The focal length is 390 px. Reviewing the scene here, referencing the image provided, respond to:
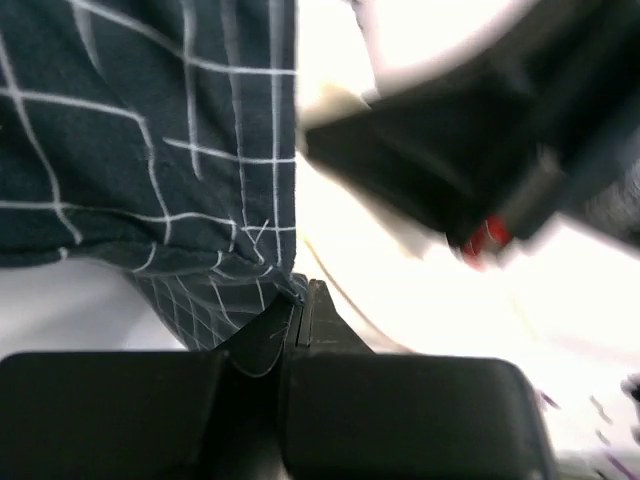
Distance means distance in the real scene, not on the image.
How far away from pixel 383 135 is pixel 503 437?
0.141 m

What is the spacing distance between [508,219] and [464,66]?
0.058 m

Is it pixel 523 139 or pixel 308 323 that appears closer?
pixel 308 323

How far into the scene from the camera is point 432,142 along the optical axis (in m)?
0.154

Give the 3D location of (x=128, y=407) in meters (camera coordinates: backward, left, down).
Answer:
(-0.031, 0.015, 0.013)

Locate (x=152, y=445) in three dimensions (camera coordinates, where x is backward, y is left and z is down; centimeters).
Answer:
(-2.9, 1.3, 1.5)

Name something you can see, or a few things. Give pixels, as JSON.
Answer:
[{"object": "pillowcase", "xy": [150, 130]}]

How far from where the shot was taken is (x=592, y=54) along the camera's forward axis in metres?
0.119

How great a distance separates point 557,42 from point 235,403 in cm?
13.8

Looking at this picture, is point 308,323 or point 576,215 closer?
point 308,323

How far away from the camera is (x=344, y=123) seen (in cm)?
15.9

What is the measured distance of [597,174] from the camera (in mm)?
130

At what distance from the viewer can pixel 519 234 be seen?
0.147 meters

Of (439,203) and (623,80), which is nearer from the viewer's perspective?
(623,80)

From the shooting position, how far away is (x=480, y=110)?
0.472ft

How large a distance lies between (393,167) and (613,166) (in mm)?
76

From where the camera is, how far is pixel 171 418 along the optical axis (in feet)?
0.101

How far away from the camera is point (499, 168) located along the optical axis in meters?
0.145
